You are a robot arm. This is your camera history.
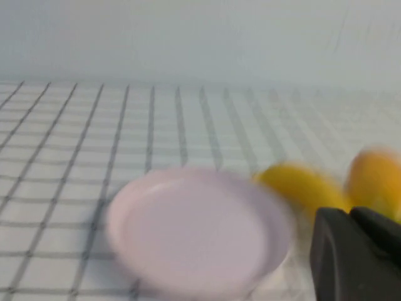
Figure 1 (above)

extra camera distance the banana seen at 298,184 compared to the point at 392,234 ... 13.6 in
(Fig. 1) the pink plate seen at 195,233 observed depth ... 15.2 in
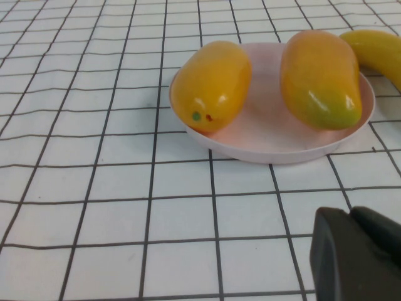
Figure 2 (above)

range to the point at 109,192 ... 11.5 in
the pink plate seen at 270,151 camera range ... 12.5 in
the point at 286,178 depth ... 11.6 in
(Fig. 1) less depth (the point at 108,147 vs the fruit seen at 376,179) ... the fruit seen at 376,179
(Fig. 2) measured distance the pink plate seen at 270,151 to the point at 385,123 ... 4.4 in
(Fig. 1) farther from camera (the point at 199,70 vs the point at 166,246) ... the point at 199,70
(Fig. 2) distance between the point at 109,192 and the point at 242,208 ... 4.1 in
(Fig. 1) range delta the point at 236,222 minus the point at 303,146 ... -7.0 in
